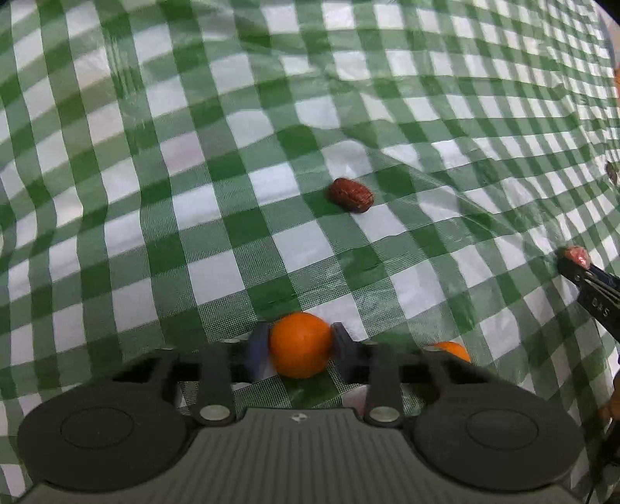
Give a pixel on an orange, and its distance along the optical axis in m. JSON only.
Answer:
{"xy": [300, 345], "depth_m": 0.135}

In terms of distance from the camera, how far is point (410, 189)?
0.216 meters

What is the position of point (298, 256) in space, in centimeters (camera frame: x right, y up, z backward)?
(-0.2, 0.1, -18.9)

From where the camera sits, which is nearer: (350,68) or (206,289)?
(206,289)

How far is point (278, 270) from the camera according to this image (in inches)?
7.23

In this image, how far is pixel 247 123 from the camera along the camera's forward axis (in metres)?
0.219

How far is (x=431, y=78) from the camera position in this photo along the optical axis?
9.98 inches

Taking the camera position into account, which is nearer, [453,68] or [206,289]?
[206,289]

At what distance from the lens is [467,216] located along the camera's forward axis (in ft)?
0.692

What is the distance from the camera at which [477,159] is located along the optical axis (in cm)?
24.0

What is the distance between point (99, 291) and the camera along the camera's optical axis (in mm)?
167

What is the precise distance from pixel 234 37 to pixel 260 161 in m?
0.123

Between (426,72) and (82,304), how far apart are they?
1.287ft

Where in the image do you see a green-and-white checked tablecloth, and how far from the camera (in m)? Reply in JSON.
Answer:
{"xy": [217, 163], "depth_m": 0.215}

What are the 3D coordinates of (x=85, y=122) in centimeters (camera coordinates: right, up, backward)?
(-19.1, 12.0, -18.0)

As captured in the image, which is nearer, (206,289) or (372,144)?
(206,289)

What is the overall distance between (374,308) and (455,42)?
0.336m

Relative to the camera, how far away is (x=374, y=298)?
0.178 metres

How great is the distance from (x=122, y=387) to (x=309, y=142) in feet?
0.694

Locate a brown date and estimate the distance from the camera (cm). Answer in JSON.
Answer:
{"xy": [351, 195], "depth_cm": 20.0}
